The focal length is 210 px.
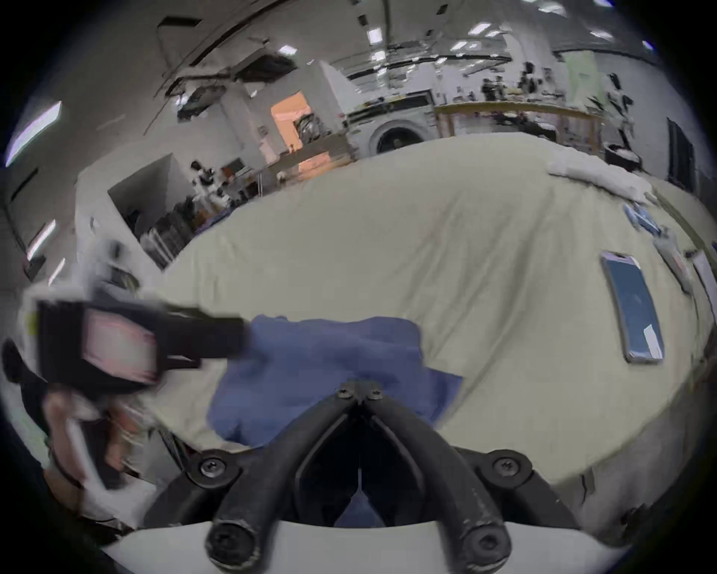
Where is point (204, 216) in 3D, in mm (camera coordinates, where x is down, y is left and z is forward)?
(-1674, 3649, 4001)

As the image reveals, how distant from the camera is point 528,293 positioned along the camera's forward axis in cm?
18.1

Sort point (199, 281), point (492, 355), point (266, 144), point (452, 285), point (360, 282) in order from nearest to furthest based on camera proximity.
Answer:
point (492, 355), point (452, 285), point (360, 282), point (199, 281), point (266, 144)

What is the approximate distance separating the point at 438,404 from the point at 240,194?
6.314 m

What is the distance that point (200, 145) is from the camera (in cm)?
365.1

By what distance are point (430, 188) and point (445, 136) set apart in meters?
1.258

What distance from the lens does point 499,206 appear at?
29.6 cm

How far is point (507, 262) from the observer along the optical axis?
21.9cm

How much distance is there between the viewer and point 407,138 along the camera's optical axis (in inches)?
49.37

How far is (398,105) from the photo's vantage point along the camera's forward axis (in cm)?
106.6

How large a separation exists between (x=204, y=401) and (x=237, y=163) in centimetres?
632.7

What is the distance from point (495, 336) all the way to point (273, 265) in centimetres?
39.7

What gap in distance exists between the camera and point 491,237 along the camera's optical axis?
25.6cm

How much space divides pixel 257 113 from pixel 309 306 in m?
7.324

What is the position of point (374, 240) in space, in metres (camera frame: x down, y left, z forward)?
(-0.079, -0.027, 0.348)

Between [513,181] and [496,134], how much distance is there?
0.719 meters

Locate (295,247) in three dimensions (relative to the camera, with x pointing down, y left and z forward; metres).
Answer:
(-0.084, 0.131, 0.429)

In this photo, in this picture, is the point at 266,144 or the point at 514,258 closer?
the point at 514,258

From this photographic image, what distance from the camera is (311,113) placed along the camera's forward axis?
4.478ft

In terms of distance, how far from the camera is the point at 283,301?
31.5cm

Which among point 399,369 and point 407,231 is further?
point 407,231

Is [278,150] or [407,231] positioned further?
[278,150]

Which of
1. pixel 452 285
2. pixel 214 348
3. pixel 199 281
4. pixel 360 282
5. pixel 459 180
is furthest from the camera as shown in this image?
pixel 199 281
